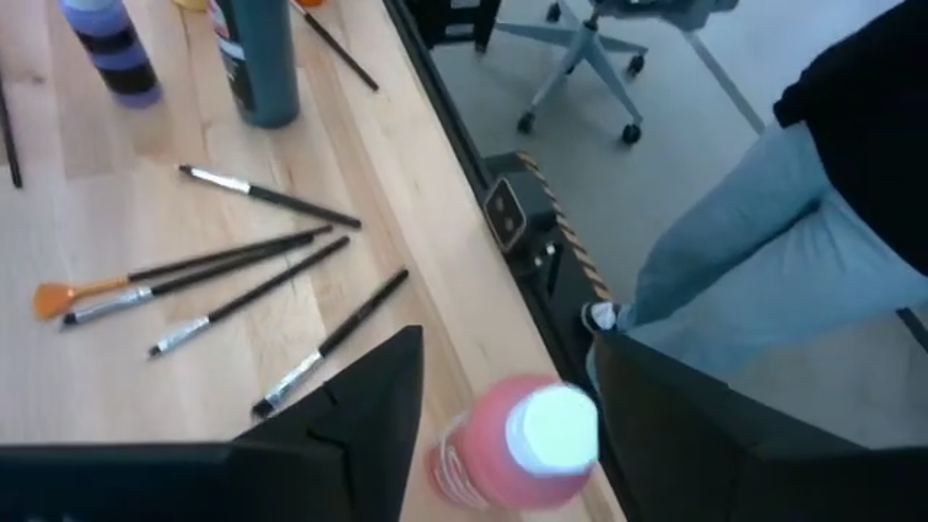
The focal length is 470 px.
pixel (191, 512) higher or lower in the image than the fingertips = Lower.
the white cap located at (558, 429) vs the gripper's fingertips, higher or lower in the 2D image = Lower.
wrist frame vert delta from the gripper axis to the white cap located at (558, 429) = 4.6 centimetres down.
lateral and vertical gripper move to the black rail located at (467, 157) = 1.2 centimetres to the left; 0.5 centimetres up.
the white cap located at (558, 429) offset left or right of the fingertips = 1.9 centimetres to the right.
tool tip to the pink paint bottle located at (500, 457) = 7.4 centimetres.
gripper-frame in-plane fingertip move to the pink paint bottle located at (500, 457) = 0.1 centimetres to the right; 6.5 centimetres down.
